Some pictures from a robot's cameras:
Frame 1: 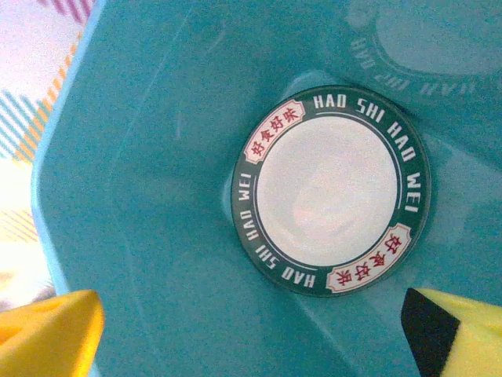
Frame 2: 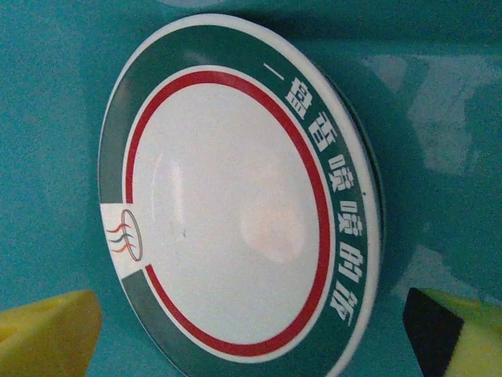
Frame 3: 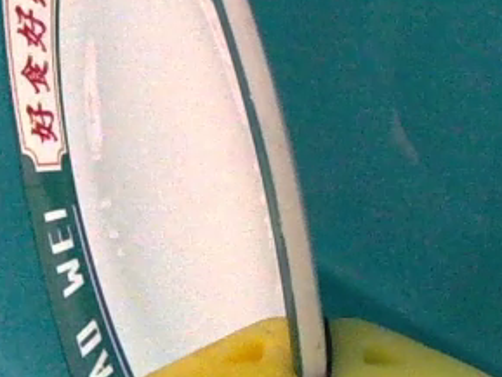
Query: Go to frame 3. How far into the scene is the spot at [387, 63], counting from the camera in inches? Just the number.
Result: 10.3
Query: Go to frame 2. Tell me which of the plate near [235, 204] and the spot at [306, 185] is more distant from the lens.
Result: plate near [235, 204]
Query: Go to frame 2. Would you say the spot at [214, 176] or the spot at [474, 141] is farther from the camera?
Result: spot at [214, 176]
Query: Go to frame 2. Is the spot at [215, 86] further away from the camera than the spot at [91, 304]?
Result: Yes
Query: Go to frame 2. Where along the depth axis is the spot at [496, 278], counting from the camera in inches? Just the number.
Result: 4.4
